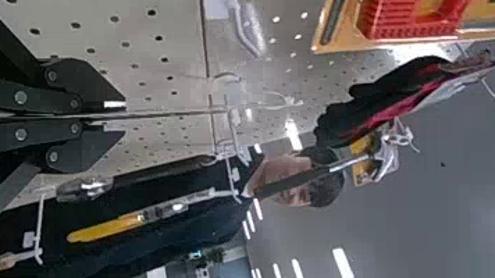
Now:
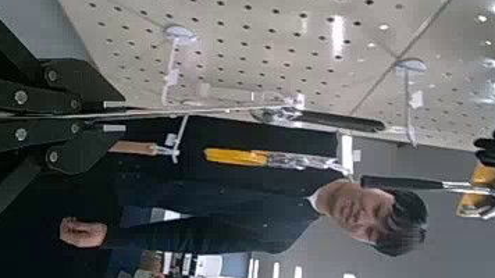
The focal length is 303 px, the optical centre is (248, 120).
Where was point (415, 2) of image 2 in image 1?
[170, 29]
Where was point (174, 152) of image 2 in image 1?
[36, 252]
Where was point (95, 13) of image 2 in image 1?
out of view
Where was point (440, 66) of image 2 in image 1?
[252, 71]
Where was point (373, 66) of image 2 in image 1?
[190, 93]
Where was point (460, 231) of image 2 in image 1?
[405, 173]
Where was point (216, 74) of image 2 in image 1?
hidden
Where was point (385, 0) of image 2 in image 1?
[140, 37]
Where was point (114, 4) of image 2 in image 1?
out of view
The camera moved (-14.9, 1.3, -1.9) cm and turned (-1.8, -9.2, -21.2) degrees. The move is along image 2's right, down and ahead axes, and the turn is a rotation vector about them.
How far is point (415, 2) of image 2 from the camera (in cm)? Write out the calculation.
Match in image 1: (170, 29)
Lens distortion: small
With the camera's turn undone = (170, 29) rotated by (1.8, 9.2, 21.2) degrees = (258, 7)
Shift in x = 258 - 415 = -157 px
Pixels from centre = 258 - 248 = 10 px
Depth = (focal length × move right - pixels from centre × move ahead) / shift = (303 × (-14.9) - 10 × (-1.9)) / (-157) = (-4514.7 - (-19)) / (-157) = -4495.7 / (-157) = 28.6 cm
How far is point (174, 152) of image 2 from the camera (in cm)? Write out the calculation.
Match in image 1: (36, 252)
Lens distortion: small
With the camera's turn undone = (36, 252) rotated by (1.8, 9.2, 21.2) degrees = (75, 161)
Shift in x = 75 - 174 = -99 px
Pixels from centre = 75 - 248 = -173 px
Depth = (focal length × move right - pixels from centre × move ahead) / shift = (303 × (-14.9) - (-173) × (-1.9)) / (-99) = (-4514.7 - 328.7) / (-99) = -4843.4 / (-99) = 48.9 cm
